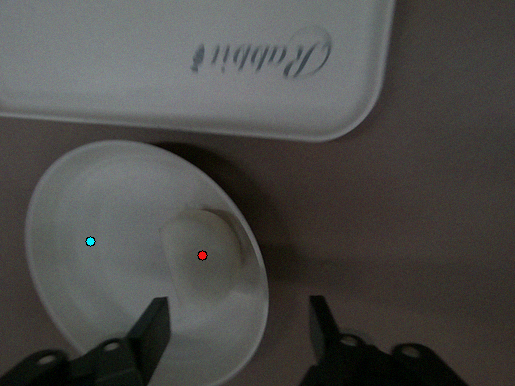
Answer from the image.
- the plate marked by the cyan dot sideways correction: Left 0.129 m.
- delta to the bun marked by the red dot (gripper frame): Left 0.030 m, up 0.008 m, forward 0.062 m.
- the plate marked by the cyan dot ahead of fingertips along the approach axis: 0.096 m.
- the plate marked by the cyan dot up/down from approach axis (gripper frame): Up 0.010 m.
